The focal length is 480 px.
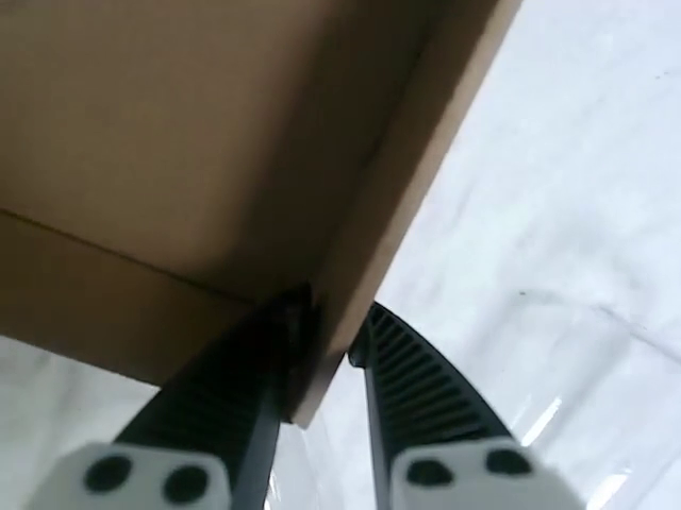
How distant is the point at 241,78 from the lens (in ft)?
0.473

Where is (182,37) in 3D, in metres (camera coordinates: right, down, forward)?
(-0.049, -0.063, 0.139)

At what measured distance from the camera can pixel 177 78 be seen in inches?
5.64

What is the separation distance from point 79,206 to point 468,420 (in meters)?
0.129

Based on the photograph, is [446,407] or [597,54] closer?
[446,407]

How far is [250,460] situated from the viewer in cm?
8.7

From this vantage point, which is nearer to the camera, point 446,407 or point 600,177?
point 446,407

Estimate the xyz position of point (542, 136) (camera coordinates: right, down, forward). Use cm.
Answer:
(6.2, -3.9, 15.6)

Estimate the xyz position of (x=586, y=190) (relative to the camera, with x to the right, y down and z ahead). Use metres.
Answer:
(0.080, -0.022, 0.163)

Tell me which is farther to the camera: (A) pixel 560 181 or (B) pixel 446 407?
(A) pixel 560 181

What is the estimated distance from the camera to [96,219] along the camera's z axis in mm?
150

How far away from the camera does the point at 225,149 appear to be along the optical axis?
0.149 m

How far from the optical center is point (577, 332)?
18.3 cm

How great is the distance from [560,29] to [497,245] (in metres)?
0.070

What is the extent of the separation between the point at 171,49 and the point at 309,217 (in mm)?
63

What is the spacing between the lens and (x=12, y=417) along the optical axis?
166mm

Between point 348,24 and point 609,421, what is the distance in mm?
179

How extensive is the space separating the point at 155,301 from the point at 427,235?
0.090 m

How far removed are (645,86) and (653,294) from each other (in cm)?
7.6

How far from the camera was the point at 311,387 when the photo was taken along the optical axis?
114 millimetres

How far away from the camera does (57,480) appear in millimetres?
69
